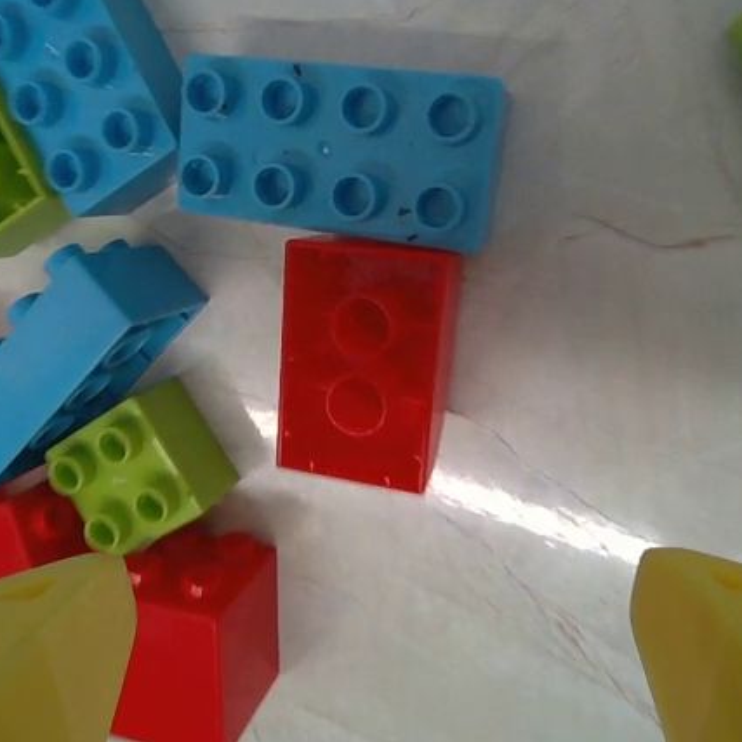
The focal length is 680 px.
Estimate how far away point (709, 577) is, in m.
0.078
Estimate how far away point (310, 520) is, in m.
0.170
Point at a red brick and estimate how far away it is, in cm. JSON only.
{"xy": [365, 364], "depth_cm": 13.4}
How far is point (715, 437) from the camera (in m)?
0.139
